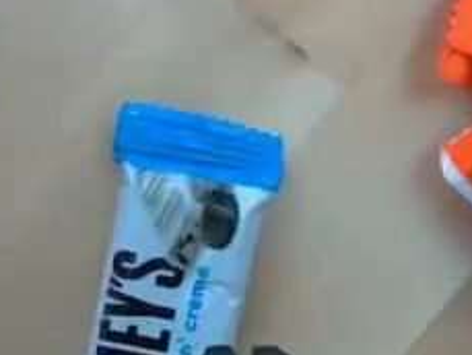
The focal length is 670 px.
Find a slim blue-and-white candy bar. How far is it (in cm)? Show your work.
Pixel: (200, 162)
Endpoints: (100, 301), (237, 323)
Size in pixels = sqrt((237 - 100)**2 + (323 - 301)**2) = 139 px
Real size ~ 2.7 cm
Depth = focal length * real size / size in pixels = 670 * 2.7 / 139 = 13.0 cm
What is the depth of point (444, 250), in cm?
14.1
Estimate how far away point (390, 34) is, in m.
0.137
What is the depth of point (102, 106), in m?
0.136
